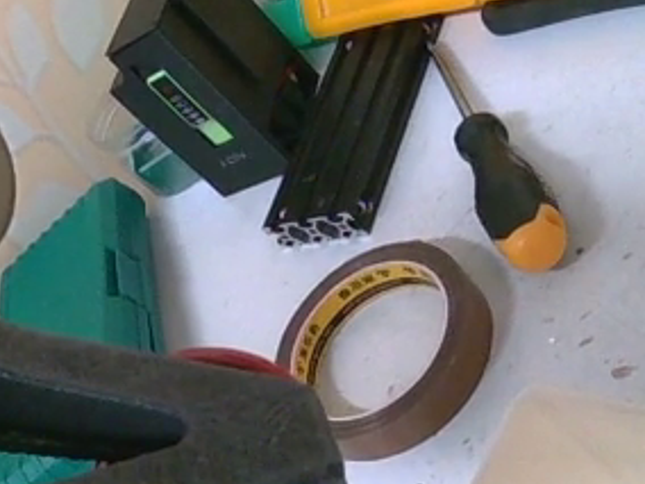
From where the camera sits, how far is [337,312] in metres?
0.424

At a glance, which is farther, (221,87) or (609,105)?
(221,87)

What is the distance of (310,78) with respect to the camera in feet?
1.836

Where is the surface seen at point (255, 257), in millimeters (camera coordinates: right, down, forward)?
(-39, 9, 504)

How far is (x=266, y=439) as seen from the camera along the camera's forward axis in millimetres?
85

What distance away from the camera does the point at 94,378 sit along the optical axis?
8.8 cm

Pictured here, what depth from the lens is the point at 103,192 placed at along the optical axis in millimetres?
580

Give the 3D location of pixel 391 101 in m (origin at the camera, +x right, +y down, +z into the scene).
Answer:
(0.034, -0.073, 0.486)

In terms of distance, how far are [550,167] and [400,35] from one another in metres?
0.143

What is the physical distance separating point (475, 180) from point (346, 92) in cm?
13.7

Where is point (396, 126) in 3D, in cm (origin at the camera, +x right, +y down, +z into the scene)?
(3.7, -5.9, 48.5)

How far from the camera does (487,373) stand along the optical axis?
14.26 inches

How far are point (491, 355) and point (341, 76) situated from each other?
0.720 feet

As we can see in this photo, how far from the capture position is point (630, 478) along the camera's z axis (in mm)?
277

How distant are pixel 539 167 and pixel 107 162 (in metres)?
0.369

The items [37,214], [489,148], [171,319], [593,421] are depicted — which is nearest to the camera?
[593,421]

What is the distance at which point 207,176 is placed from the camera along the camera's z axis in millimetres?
548

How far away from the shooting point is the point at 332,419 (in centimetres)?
37.3

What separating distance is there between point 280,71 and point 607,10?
7.16 inches

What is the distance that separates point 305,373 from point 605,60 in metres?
0.195

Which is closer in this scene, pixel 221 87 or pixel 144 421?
pixel 144 421

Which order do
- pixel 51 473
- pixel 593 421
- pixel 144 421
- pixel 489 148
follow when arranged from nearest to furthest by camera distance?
pixel 144 421 < pixel 593 421 < pixel 489 148 < pixel 51 473

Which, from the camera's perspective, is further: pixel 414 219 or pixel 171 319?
pixel 171 319
